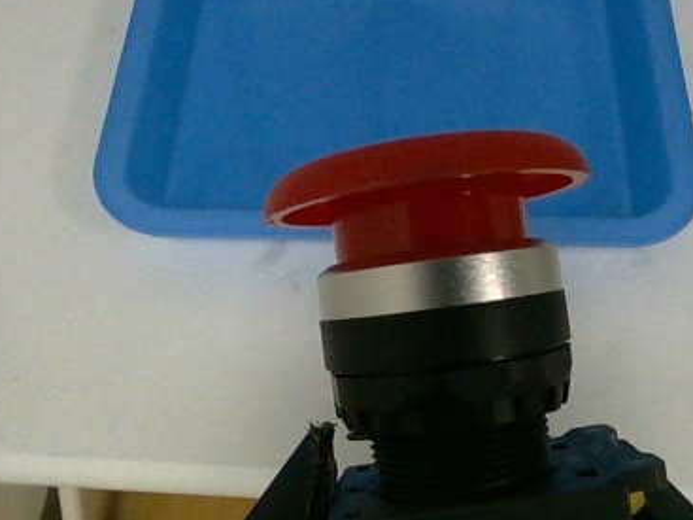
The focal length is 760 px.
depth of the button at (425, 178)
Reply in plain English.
From the viewpoint of this photo, the button at (425, 178) is 79 millimetres away.
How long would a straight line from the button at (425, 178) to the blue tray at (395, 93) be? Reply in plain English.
distance from the button at (425, 178) to the blue tray at (395, 93) is roughly 317 millimetres
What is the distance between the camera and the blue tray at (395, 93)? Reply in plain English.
In camera coordinates, the blue tray at (395, 93) has a depth of 386 millimetres.
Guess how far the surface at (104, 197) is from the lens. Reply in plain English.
Relative to the camera, the surface at (104, 197) sits at a depth of 328 millimetres.
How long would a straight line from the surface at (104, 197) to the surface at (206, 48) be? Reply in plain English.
The segment joining the surface at (104, 197) and the surface at (206, 48) has a length of 118 millimetres.
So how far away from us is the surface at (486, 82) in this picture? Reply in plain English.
The z-distance from the camera to the surface at (486, 82) is 387 millimetres.
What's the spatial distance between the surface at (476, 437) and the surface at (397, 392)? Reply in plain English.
The real-world distance between the surface at (476, 437) and the surface at (397, 392) is approximately 10 millimetres.
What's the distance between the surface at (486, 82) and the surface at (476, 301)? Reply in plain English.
The surface at (476, 301) lies at a distance from the surface at (486, 82) of about 327 millimetres.
